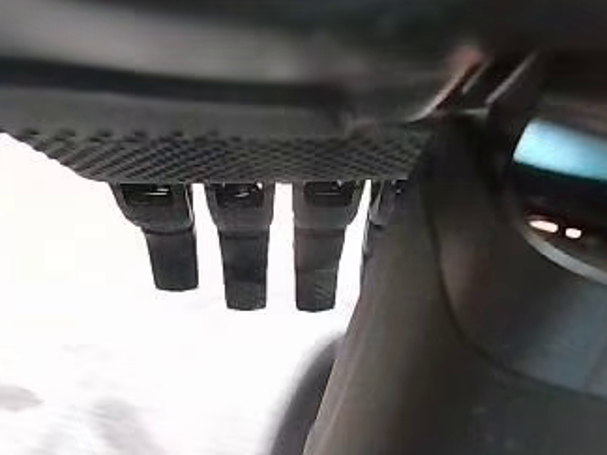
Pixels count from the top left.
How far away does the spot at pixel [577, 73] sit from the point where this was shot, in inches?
2.1
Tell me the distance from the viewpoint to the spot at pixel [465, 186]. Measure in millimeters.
53
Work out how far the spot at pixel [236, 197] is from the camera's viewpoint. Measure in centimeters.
12.8
